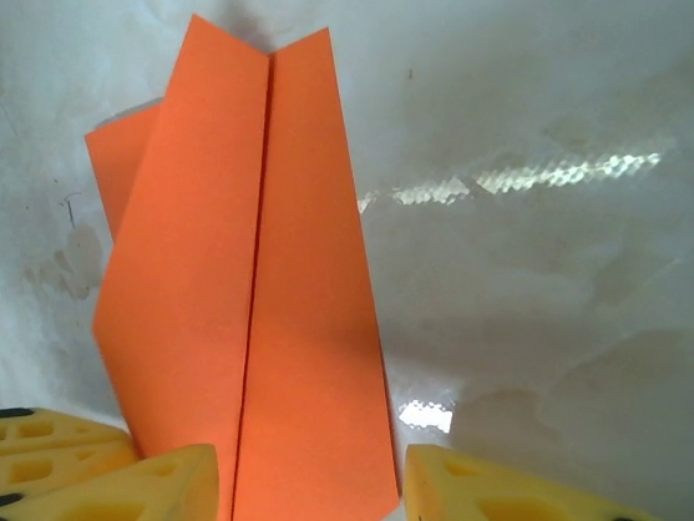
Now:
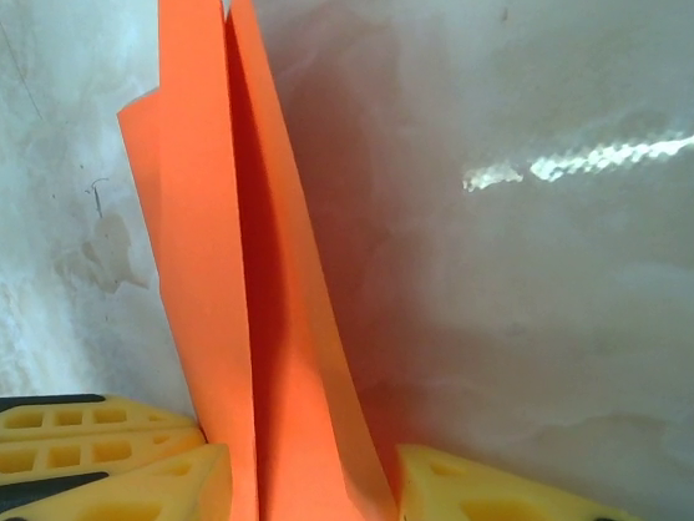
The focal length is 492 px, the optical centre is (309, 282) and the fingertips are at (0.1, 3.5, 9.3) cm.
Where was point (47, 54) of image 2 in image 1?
[25, 76]
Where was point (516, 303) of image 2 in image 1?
[426, 303]
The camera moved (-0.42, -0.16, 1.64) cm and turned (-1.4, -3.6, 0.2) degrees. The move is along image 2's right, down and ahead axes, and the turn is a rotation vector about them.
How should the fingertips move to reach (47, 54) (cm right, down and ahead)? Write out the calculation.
Same point in image 1: (25, 76)
Lens distortion: small
Corrected for the turn = (25, 76) rotated by (1.4, 3.6, -0.2) degrees = (61, 70)
Shift in y = 70 - 54 = 16 px
Pixels from centre = 70 - 282 = -212 px
Depth = (focal length · move down - pixels from centre · move ahead) / shift = (492 · (-0.16) - (-212) · 1.64) / 16 = (-78.72 - (-347.68)) / 16 = 268.96 / 16 = 16.8 cm
Right of the camera ≈ -9.1 cm
Down from the camera ≈ -7.9 cm
From the fingertips = (right, down, depth) - fingertips = (-9.1, -7.9, 16.8) - (0.1, 3.5, 9.3) = (-9.2, -11.4, 7.5) cm
Would closing now pinch that exact spot? no
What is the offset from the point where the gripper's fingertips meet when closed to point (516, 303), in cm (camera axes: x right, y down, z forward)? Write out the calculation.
Same point in image 1: (426, 303)
Lens distortion: small
Corrected for the turn = (426, 303) rotated by (1.4, 3.6, -0.2) degrees = (459, 291)
Shift in x = 459 - 516 = -57 px
Pixels from centre = 459 - 309 = 150 px
Depth = (focal length · move right - pixels from centre · move ahead) / shift = (492 · (-0.42) - 150 · 1.64) / (-57) = (-206.64 - 246) / (-57) = -452.64 / (-57) = 7.9 cm
Right of the camera = (x - centre x) · depth / focal length = (516 - 309) · 7.9 / 492 = 3.3 cm
Down from the camera = (y - centre y) · depth / focal length = (303 - 282) · 7.9 / 492 = 0.3 cm
From the fingertips = (right, down, depth) - fingertips = (3.3, 0.3, 7.9) - (0.1, 3.5, 9.3) = (3.2, -3.2, -1.4) cm
Would closing now pinch that exact spot? no
